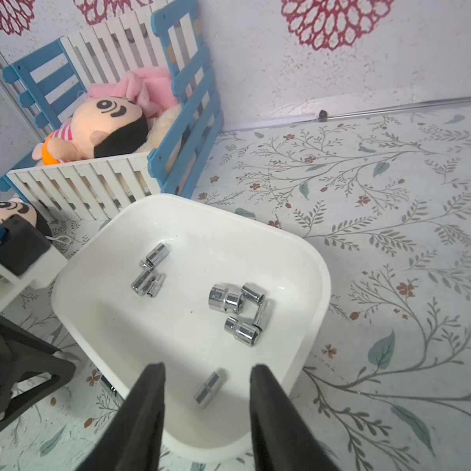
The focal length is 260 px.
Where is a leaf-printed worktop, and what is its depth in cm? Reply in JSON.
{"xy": [443, 284], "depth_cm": 22.7}
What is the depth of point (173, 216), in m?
0.33
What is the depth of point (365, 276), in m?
0.25
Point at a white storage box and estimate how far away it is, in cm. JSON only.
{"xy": [141, 347], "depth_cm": 26.9}
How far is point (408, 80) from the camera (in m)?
0.43
